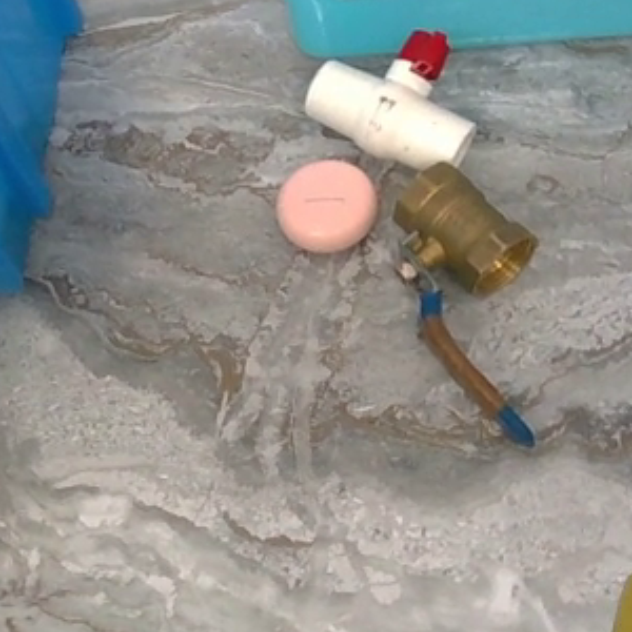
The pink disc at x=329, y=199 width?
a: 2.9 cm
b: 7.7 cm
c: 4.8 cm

c

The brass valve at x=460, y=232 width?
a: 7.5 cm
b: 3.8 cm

b

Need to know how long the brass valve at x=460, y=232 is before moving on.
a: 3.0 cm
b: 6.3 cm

b

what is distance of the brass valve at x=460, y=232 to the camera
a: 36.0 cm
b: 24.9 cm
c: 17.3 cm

a

